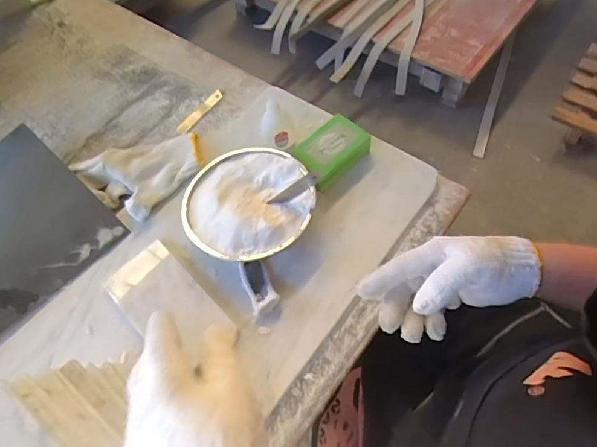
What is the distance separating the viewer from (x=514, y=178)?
1.616 m

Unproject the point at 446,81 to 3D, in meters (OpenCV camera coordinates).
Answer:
(0.599, -0.575, 1.719)

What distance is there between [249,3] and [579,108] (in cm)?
138.2

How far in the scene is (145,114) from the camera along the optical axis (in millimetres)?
646

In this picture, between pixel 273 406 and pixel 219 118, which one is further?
pixel 219 118

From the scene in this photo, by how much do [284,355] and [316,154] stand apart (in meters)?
0.238

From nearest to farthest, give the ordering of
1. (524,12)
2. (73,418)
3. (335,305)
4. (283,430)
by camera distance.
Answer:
1. (73,418)
2. (283,430)
3. (335,305)
4. (524,12)

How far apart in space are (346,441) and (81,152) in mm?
533

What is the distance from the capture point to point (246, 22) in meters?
1.996

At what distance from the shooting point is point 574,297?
0.405m

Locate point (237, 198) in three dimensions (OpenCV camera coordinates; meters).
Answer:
(-0.068, -0.029, 0.498)

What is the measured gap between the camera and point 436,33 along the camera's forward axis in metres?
1.800

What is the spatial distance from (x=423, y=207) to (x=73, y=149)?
1.585 ft

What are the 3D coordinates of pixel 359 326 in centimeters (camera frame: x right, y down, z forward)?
(6.6, 11.1, 47.7)

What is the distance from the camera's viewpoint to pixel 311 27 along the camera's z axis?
180.6 cm

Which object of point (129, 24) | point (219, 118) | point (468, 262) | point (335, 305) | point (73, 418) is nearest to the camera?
point (73, 418)

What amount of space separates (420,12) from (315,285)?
1.829 m

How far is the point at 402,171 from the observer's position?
21.93 inches

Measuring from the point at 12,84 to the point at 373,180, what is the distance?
0.571 meters

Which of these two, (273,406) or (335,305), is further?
(335,305)

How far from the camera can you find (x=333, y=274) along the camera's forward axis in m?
0.496

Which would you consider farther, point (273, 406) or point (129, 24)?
point (129, 24)

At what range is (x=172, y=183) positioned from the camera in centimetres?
55.9
